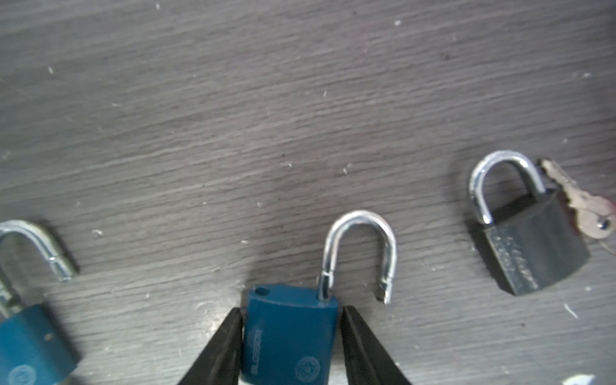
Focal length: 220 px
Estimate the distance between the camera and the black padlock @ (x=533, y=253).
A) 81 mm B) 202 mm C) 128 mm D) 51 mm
A
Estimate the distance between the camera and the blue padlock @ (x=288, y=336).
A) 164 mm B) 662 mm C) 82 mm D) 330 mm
C
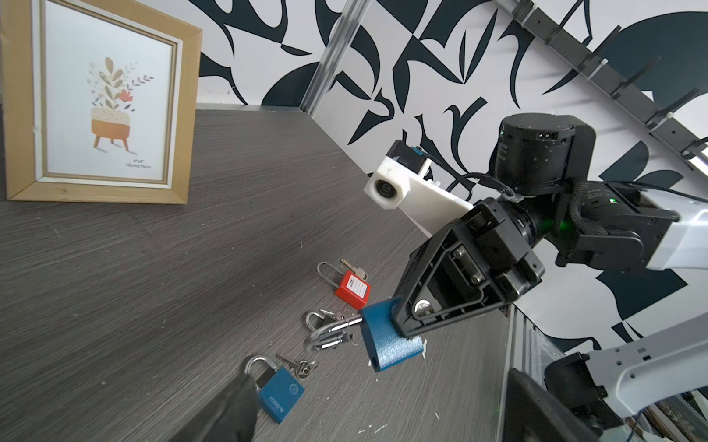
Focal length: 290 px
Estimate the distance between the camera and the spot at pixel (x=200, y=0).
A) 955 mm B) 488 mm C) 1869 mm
B
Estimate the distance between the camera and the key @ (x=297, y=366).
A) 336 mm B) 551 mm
A
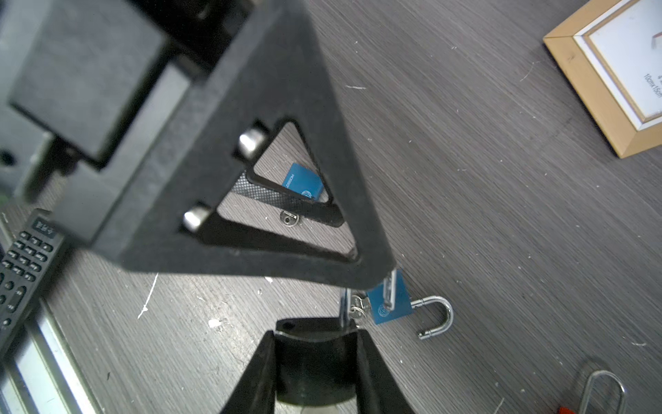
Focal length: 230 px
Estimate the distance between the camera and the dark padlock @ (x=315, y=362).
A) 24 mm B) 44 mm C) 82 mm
C
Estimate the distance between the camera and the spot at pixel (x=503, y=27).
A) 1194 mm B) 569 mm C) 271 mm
C
